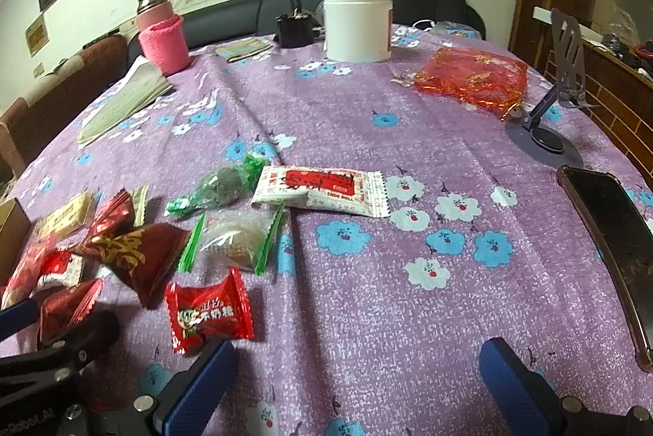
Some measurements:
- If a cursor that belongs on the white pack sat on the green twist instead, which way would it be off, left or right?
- Left.
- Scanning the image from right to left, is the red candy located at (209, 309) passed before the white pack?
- No.
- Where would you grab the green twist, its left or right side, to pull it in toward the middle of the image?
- Right.
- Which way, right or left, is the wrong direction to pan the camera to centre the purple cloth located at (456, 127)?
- Left.
